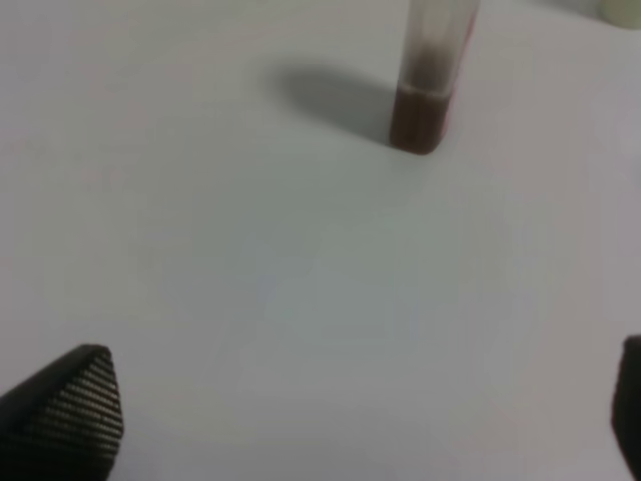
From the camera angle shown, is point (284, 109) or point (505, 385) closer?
point (505, 385)

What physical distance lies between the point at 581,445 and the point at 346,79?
0.317 metres

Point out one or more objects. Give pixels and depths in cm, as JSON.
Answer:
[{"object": "bottle", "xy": [427, 91], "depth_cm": 39.2}]

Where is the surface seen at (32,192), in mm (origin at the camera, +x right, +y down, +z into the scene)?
(-187, -29, 401)

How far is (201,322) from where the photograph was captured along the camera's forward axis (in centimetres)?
34.2

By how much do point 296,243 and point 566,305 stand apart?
0.164 m

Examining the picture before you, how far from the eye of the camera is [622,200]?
0.414 m

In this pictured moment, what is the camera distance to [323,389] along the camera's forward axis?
0.318 m

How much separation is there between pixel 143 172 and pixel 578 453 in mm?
311

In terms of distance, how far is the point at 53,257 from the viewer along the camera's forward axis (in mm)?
368

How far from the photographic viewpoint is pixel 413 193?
1.353ft

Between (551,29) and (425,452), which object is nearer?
(425,452)

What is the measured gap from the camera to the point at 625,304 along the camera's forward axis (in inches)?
14.15

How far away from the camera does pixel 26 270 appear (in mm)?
361

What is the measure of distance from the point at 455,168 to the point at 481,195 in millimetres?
29

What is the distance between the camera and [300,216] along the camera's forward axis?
0.396m

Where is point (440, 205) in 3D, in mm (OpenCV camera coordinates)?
(81, -21, 406)
